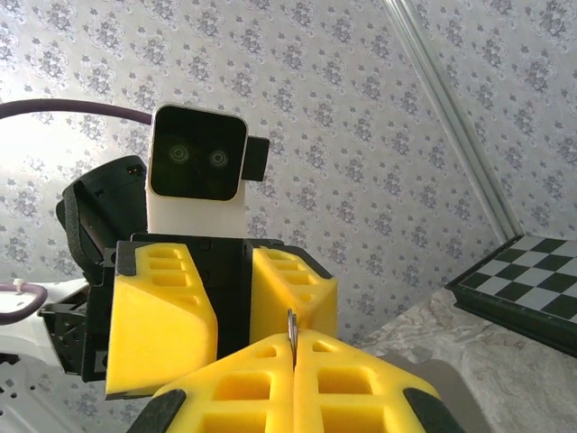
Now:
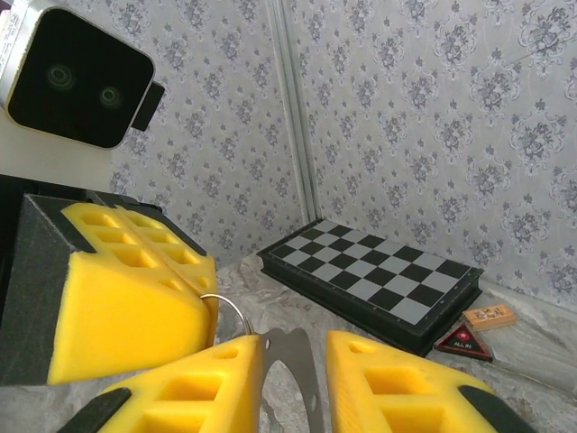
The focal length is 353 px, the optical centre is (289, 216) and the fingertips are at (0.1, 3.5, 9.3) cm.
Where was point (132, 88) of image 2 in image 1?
[235, 147]
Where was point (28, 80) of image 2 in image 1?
[158, 162]
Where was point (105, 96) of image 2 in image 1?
[216, 159]
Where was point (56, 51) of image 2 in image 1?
[173, 137]
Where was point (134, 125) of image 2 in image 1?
[246, 177]
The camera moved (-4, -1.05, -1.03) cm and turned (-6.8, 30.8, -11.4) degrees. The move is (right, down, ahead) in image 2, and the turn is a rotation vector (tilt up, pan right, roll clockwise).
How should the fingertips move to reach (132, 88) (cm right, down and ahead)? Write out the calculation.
Same point in image 1: (235, 147)
Lens distortion: small
Without the rotation = (235, 147) rotated by (6.8, -30.8, 11.4) degrees = (19, 41)
Parallax in x = 19 - 132 = -113 px
Pixels from centre = 19 - 289 = -270 px
Depth = (focal length * move right - pixels from centre * move ahead) / parallax = (353 * (-4) - (-270) * (-1.03)) / (-113) = (-1412 - 278.1) / (-113) = -1690.1 / (-113) = 15.0 cm
Right of the camera = (x - centre x) * depth / focal length = (132 - 289) * 15.0 / 353 = -6.7 cm
Down from the camera = (y - centre y) * depth / focal length = (88 - 216) * 15.0 / 353 = -5.4 cm
From the fingertips = (right, down, depth) - fingertips = (-6.7, -5.4, 15.0) - (0.1, 3.5, 9.3) = (-6.8, -8.9, 5.7) cm
If I closed now, would that point be between the fingertips? no
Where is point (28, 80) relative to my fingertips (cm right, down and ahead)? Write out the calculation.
Same point in image 1: (158, 162)
Lens distortion: small
Without the rotation = (158, 162) rotated by (6.8, -30.8, 11.4) degrees = (-131, 15)
Parallax in x = -131 - 28 = -159 px
Pixels from centre = -131 - 289 = -420 px
Depth = (focal length * move right - pixels from centre * move ahead) / parallax = (353 * (-4) - (-420) * (-1.03)) / (-159) = (-1412 - 432.6) / (-159) = -1844.6 / (-159) = 11.6 cm
Right of the camera = (x - centre x) * depth / focal length = (28 - 289) * 11.6 / 353 = -8.6 cm
Down from the camera = (y - centre y) * depth / focal length = (80 - 216) * 11.6 / 353 = -4.5 cm
From the fingertips = (right, down, depth) - fingertips = (-8.6, -4.5, 11.6) - (0.1, 3.5, 9.3) = (-8.7, -8.0, 2.3) cm
If I closed now, would that point be between the fingertips? no
